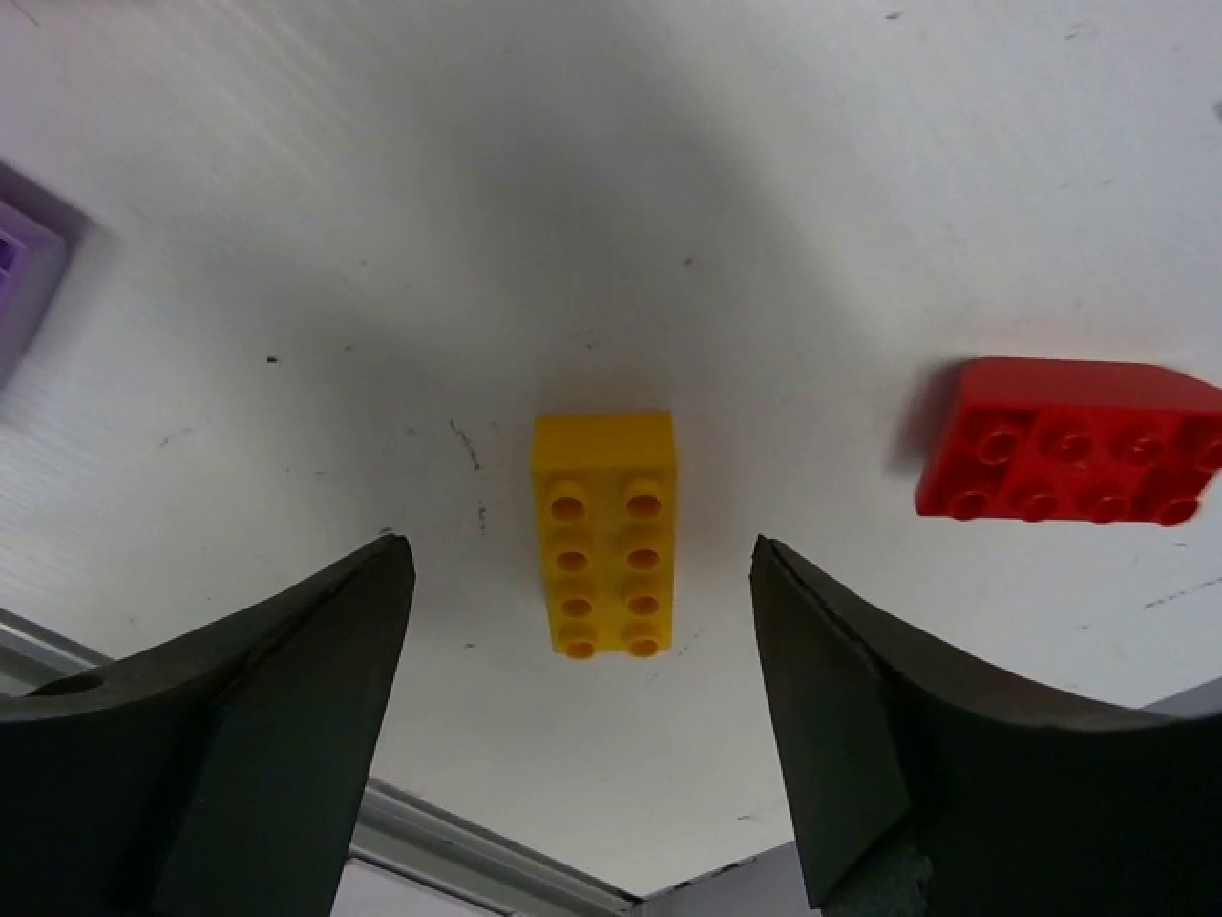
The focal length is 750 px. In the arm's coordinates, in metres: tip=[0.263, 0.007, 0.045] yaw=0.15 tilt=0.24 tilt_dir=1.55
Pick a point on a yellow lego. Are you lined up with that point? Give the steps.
Yellow lego: at (604, 472)
Spot straight below the gripper: (579, 509)
Error right in the picture ~ 0.005 m
Error up in the picture ~ 0.007 m
Picture right, in the arm's axes = (cos(yaw), sin(yaw)) = (cos(0.15), sin(0.15)) = (0.989, 0.149)
Picture up, in the arm's axes = (-sin(yaw), cos(yaw)) = (-0.149, 0.989)
Move = error right * picture right + error up * picture up = 0.005 * (0.989, 0.149) + 0.007 * (-0.149, 0.989) = (0.004, 0.008) m
New position = tip + move = (0.263, 0.007) + (0.004, 0.008) = (0.267, 0.015) m
Length of the move = sqrt(0.004**2 + 0.008**2) = 0.009 m
Lined up (within 0.02 m)? 0.009 < 0.02, so yes
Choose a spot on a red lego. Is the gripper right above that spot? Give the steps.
Red lego: at (1100, 444)
Spot straight below the gripper: (579, 509)
Error right in the picture ~ 0.109 m
Error up in the picture ~ 0.015 m
Picture right, in the arm's axes = (cos(yaw), sin(yaw)) = (cos(0.15), sin(0.15)) = (0.989, 0.149)
Picture up, in the arm's axes = (-sin(yaw), cos(yaw)) = (-0.149, 0.989)
Move = error right * picture right + error up * picture up = 0.109 * (0.989, 0.149) + 0.015 * (-0.149, 0.989) = (0.106, 0.031) m
New position = tip + move = (0.263, 0.007) + (0.106, 0.031) = (0.369, 0.038) m
Length of the move = sqrt(0.106**2 + 0.031**2) = 0.110 m
Lined up (within 0.02 m)? 0.110 >= 0.02, so no
